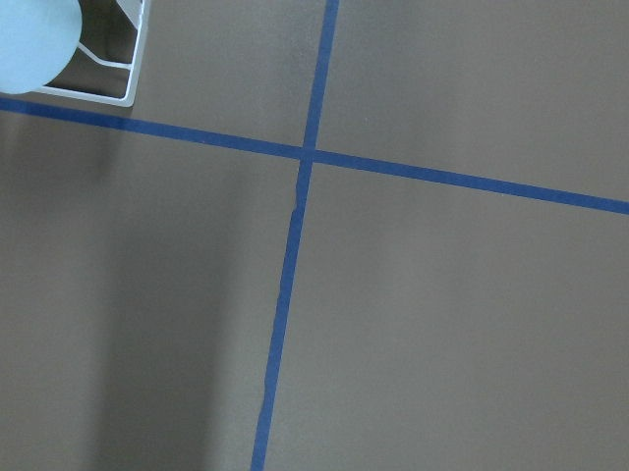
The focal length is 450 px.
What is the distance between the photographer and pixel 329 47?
359 millimetres

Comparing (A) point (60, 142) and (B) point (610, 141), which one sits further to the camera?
(B) point (610, 141)

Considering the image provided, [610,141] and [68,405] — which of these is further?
[610,141]

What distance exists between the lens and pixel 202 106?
352 millimetres

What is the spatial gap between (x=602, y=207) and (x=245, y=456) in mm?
345

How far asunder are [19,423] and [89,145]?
0.215 metres

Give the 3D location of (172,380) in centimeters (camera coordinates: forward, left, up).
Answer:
(34.5, 10.9, -11.1)

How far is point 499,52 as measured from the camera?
14.42 inches

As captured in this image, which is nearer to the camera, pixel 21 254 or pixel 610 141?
pixel 21 254

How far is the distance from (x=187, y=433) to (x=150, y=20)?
0.318 metres

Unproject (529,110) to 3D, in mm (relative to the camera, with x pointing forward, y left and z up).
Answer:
(366, -172, 100)

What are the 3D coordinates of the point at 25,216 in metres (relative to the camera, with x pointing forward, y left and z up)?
(0.342, 0.219, 0.013)

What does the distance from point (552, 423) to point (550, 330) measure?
0.074 metres

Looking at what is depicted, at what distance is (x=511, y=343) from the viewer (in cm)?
36.0

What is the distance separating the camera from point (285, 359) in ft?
1.149

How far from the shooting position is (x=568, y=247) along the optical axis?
14.38 inches

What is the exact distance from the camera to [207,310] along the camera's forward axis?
0.348m

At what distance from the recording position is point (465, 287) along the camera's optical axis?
0.360m

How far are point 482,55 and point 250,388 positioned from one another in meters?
0.321

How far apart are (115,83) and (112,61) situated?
1.8 cm

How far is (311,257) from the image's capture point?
0.353 metres
